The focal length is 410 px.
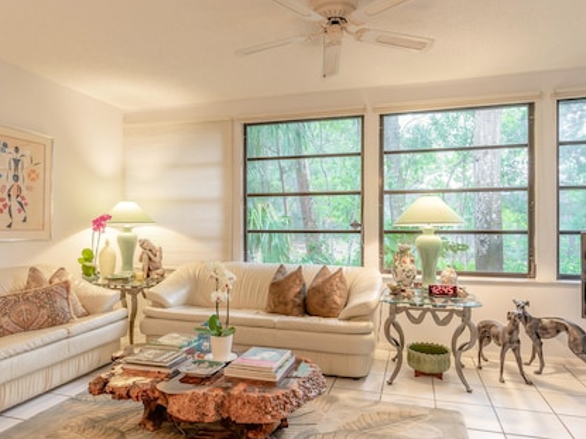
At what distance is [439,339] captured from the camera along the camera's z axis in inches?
155

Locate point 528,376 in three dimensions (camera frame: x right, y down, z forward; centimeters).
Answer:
(190, 127, 334)

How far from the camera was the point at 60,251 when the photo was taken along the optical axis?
410 centimetres

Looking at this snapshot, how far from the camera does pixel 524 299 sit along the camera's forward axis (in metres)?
3.72

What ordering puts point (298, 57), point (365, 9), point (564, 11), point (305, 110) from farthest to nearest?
point (305, 110) > point (298, 57) > point (564, 11) > point (365, 9)

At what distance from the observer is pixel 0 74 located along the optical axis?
351cm

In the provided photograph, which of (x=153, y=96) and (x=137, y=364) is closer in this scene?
(x=137, y=364)

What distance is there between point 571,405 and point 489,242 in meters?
1.56

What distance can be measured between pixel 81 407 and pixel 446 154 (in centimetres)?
375

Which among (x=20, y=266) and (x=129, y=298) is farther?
(x=129, y=298)

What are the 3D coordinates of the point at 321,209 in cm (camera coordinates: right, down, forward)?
(31, -11, 449)

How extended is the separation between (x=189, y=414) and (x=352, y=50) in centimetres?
284

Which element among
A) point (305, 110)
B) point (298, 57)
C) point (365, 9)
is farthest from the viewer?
point (305, 110)

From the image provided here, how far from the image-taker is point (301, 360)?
253cm

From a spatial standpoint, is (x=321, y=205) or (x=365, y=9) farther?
(x=321, y=205)

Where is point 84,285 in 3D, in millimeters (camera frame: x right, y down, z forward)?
(-1872, 595, 3703)

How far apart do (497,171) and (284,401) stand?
10.2 feet

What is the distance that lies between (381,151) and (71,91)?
3.25 meters

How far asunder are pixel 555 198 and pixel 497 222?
0.52m

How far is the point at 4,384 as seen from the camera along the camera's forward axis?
2.60 m

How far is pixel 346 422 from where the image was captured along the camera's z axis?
254 cm

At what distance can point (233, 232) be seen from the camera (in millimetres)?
4666

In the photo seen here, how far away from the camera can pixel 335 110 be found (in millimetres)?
4321
